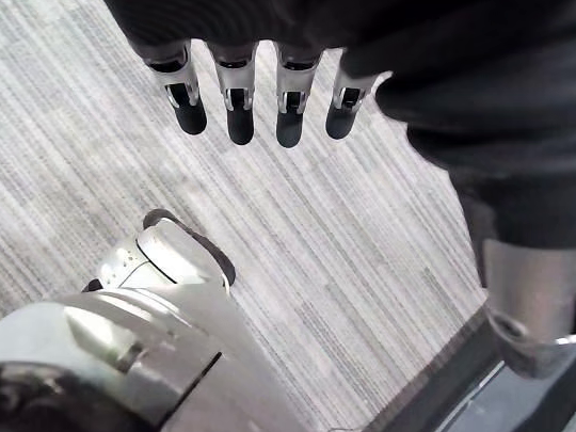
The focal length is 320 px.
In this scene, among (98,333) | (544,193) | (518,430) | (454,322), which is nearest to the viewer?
(544,193)

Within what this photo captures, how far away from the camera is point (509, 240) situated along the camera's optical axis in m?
0.073

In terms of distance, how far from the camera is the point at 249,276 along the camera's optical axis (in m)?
0.555

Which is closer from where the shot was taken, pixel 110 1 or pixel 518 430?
pixel 110 1

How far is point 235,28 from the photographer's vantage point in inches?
3.02

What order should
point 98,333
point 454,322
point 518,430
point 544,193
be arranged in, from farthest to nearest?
1. point 454,322
2. point 518,430
3. point 98,333
4. point 544,193

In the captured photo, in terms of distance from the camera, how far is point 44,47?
19.75 inches

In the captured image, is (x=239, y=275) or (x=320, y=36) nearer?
(x=320, y=36)

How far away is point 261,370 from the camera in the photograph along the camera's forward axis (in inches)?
6.23

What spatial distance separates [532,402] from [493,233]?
0.659 metres

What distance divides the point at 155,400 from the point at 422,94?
10.6 cm

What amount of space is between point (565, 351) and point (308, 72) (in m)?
0.126

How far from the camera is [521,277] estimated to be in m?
0.077

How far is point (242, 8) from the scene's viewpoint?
69 millimetres

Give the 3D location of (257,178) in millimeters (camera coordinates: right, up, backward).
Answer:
(-54, 67, -576)

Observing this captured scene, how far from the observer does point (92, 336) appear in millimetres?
106

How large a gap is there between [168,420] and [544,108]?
0.372ft

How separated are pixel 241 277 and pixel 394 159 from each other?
14.78 inches

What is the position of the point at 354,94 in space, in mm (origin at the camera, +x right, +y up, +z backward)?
(29, 52, -140)

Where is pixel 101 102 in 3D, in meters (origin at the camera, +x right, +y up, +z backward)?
(-0.303, 0.184, -0.518)

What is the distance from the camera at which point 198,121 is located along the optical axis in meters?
0.158

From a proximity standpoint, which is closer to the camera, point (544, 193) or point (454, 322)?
point (544, 193)

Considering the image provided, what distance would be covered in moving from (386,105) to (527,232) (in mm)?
39
